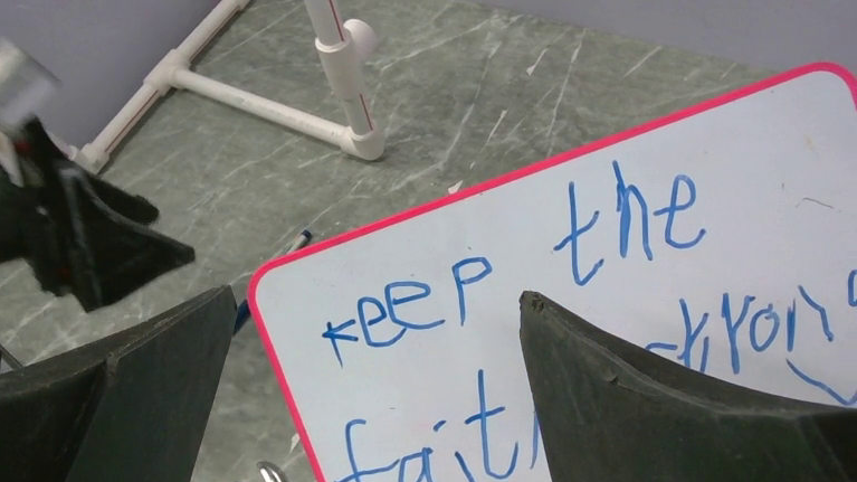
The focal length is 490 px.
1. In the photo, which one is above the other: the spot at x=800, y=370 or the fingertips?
The fingertips
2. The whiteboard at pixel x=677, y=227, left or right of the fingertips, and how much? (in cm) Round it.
Right: 19 cm
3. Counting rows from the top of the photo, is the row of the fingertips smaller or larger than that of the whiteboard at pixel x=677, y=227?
Larger
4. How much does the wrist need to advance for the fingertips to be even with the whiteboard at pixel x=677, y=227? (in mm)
Around 128 mm
